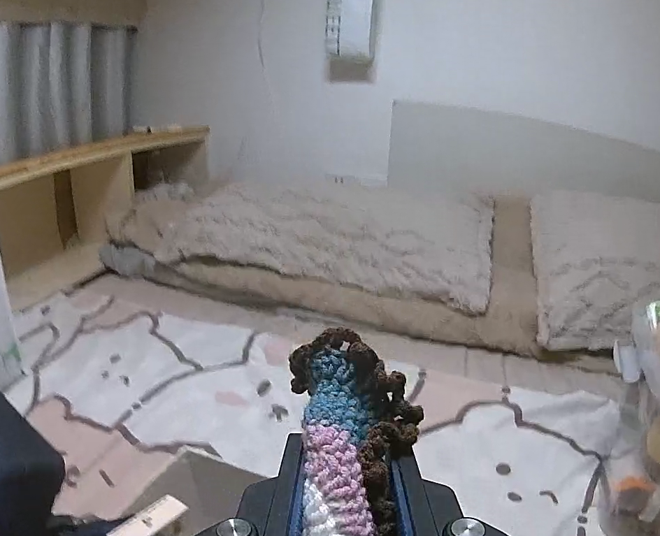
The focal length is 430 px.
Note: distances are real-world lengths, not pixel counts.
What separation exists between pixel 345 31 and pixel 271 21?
27.4cm

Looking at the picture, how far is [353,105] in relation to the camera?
109.8 centimetres

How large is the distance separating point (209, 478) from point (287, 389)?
0.834 feet

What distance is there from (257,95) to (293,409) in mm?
947

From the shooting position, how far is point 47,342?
0.640 meters

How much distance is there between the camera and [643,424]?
0.352 metres

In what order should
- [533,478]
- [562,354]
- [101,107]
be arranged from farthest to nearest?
[101,107]
[562,354]
[533,478]

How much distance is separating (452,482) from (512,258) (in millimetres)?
571

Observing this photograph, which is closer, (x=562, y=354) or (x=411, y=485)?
(x=411, y=485)

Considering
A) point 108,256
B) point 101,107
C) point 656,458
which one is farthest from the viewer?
point 101,107

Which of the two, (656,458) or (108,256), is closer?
(656,458)

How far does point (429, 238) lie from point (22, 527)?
0.798 metres

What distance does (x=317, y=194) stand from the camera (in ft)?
3.085

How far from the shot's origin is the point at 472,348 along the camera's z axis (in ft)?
2.319

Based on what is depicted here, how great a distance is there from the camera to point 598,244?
0.727 metres

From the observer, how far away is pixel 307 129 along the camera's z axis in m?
1.163

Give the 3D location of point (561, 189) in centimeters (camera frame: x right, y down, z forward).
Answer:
(57.3, -21.7, 96.7)

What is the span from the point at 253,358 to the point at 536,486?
44.1 centimetres

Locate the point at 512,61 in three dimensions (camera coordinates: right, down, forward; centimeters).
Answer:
(43.8, -53.3, 92.3)

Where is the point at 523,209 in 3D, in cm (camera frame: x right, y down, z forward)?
(44.6, -15.0, 93.4)

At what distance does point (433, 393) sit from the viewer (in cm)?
57.4

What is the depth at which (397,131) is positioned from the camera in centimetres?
108.1

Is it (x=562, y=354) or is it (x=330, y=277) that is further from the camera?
(x=330, y=277)
